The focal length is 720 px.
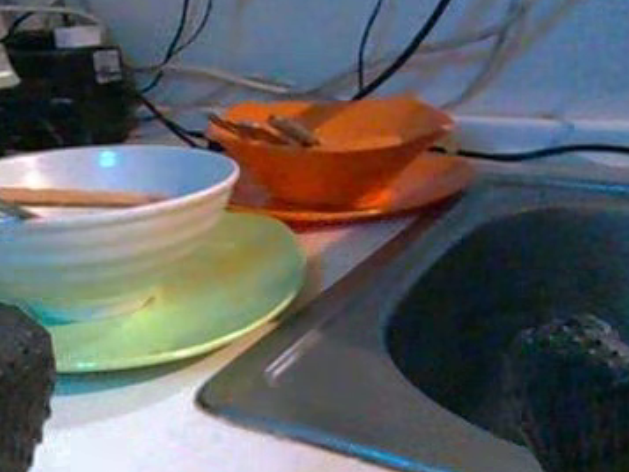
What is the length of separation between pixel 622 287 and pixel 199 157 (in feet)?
1.12

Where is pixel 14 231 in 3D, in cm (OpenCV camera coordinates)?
(-12.2, -0.2, 27.6)

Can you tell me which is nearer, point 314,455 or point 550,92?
point 314,455

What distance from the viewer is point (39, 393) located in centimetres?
8.9

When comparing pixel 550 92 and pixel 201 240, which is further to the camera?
pixel 550 92

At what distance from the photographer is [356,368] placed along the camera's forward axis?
11.92 inches

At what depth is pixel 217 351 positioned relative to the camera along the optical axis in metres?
0.31

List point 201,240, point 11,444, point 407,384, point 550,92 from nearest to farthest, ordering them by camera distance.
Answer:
point 11,444
point 407,384
point 201,240
point 550,92

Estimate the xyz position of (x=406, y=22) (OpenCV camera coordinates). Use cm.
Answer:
(7.8, -18.7, 64.8)

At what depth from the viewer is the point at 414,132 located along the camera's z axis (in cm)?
57.5

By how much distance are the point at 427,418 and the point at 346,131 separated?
0.37m

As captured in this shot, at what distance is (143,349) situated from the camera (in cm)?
29.9

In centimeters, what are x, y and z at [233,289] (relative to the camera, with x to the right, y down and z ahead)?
(-4.2, 2.8, 35.7)

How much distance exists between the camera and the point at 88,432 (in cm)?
26.0

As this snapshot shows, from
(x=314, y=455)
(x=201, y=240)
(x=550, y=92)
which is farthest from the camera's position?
(x=550, y=92)

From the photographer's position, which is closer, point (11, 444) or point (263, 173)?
point (11, 444)

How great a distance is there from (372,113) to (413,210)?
0.402 ft

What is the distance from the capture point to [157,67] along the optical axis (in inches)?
31.56

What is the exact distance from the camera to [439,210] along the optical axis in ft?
1.70

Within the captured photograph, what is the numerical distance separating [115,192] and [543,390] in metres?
0.32

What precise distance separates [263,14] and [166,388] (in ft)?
1.70

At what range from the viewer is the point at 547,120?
0.64m

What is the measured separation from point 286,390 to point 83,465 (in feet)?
0.28
